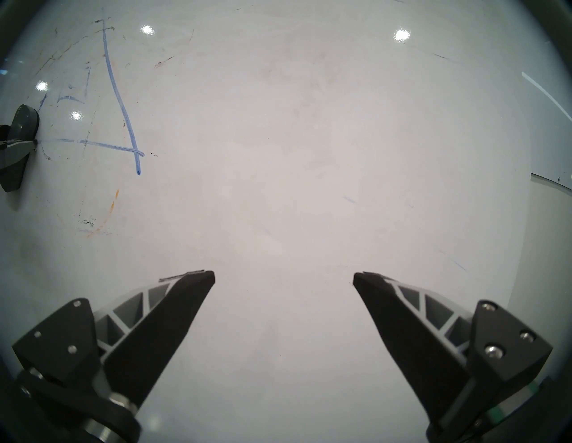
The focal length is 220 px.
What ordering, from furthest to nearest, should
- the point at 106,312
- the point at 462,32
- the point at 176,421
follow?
the point at 176,421 > the point at 462,32 > the point at 106,312

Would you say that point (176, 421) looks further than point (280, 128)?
Yes

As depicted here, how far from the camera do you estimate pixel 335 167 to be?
0.20 metres

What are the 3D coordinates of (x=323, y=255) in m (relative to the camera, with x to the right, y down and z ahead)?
(0.040, 0.038, 0.213)

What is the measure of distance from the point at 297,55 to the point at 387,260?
0.22m

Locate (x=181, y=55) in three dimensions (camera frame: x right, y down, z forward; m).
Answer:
(-0.103, -0.165, 0.196)

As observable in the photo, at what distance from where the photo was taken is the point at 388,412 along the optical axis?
227mm

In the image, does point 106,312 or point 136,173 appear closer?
point 106,312

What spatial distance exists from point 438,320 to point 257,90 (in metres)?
0.22

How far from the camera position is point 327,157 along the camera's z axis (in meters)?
0.20

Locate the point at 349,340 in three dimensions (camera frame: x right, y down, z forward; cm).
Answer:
(7.1, 13.2, 22.0)

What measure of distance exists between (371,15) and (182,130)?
0.23 m

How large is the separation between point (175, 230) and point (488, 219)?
0.33 meters

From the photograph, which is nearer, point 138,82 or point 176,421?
point 138,82

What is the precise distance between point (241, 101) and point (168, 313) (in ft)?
0.63

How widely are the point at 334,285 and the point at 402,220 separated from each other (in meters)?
0.09

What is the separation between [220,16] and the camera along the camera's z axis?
0.19 metres

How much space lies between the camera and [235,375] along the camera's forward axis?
8.96 inches

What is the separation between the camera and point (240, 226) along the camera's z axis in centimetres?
21.2

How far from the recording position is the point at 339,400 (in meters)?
0.23

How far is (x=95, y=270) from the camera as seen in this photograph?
22.3cm

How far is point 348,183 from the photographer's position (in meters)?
0.20

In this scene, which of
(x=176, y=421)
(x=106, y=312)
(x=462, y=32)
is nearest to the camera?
(x=106, y=312)
